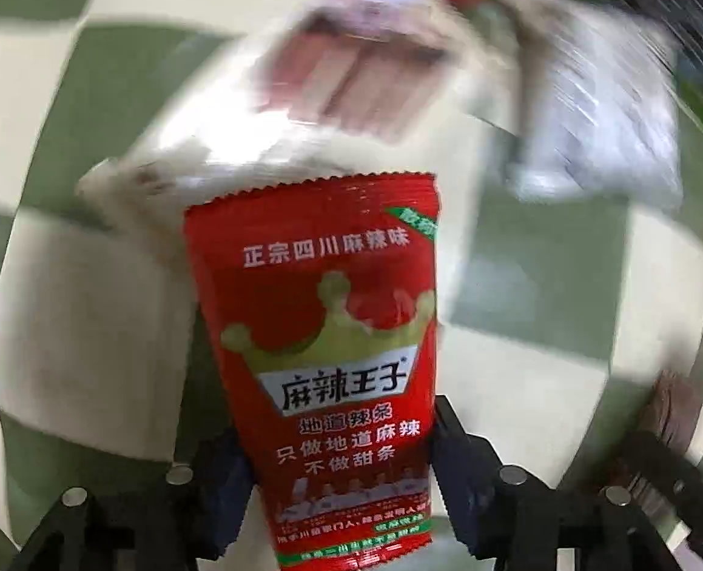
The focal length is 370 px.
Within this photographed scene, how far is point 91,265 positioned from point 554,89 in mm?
158

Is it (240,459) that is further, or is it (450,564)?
(450,564)

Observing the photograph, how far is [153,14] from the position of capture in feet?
0.273

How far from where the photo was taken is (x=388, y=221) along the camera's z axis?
0.076m

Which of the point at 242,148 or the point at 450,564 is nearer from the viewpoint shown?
the point at 242,148

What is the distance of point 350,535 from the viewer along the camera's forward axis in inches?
3.53

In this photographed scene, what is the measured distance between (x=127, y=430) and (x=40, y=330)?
1.63 inches

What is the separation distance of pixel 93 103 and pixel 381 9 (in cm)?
9.4

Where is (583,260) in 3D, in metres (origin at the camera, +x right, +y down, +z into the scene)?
(0.077, -0.009, 0.107)

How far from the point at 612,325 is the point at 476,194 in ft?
0.230

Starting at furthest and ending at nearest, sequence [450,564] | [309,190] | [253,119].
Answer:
[450,564] → [253,119] → [309,190]

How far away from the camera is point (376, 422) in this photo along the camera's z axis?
85mm

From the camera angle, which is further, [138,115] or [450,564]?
[450,564]

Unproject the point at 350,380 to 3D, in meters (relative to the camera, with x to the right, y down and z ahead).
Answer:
(0.000, 0.021, 0.081)

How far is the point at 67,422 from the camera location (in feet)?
0.283

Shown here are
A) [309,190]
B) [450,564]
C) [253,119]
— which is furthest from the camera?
[450,564]

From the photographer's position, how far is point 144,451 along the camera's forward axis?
0.094 meters

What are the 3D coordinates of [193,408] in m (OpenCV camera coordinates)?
(-0.046, 0.035, 0.097)

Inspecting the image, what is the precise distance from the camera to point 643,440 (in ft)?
0.376

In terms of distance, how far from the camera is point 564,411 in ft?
0.369

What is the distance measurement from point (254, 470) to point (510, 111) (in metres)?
0.129

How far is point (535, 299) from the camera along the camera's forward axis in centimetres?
10.4

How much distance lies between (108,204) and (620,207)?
0.168 metres
